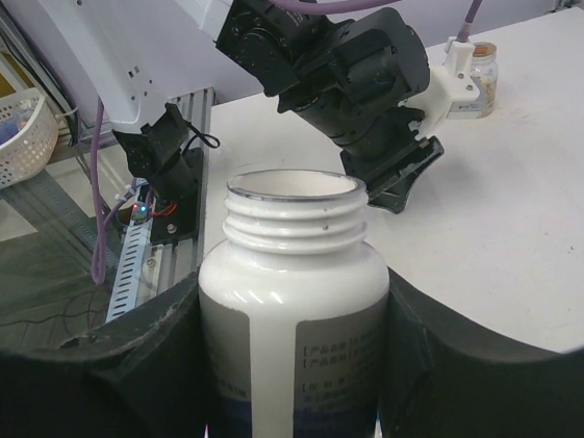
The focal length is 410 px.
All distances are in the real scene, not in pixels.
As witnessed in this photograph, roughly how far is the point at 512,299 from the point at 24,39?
34.06 inches

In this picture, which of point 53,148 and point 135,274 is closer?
point 135,274

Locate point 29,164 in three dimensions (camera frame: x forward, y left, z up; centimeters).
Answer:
(71.6, 46.4, 9.6)

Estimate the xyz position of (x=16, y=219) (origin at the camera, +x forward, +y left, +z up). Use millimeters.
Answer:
(849, 577, 0)

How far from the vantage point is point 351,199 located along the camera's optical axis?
9.1cm

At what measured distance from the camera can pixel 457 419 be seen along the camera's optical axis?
0.204 feet

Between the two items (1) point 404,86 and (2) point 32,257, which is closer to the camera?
(1) point 404,86

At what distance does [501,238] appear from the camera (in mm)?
443

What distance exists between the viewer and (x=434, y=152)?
0.395m

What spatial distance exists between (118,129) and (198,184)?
0.493ft

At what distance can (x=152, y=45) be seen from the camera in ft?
2.536

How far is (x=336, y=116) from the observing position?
1.189 feet

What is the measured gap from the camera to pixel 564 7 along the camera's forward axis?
2.546 feet

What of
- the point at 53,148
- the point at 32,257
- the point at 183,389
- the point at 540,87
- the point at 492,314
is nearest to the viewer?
the point at 183,389

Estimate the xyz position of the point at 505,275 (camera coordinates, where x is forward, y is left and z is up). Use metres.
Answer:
(0.413, -0.221, -0.058)

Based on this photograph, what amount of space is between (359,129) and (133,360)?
340 millimetres

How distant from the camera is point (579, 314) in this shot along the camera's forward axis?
1.212 ft

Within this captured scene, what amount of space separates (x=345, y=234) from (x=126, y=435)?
2.24 inches

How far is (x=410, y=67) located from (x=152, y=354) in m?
0.296

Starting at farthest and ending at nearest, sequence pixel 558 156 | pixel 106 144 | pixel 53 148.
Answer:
1. pixel 106 144
2. pixel 53 148
3. pixel 558 156

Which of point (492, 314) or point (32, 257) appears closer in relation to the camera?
point (492, 314)

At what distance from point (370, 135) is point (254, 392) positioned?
0.331 meters

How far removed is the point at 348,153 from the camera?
0.455 m
